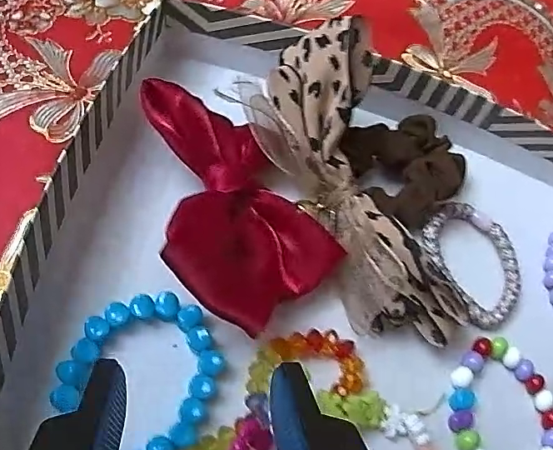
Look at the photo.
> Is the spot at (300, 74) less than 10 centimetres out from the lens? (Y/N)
N
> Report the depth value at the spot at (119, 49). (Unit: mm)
255
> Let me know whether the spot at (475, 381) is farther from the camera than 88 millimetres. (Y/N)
Y
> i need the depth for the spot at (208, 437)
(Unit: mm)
165
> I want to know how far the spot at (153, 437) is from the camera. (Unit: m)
0.162
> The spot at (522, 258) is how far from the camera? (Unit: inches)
9.7
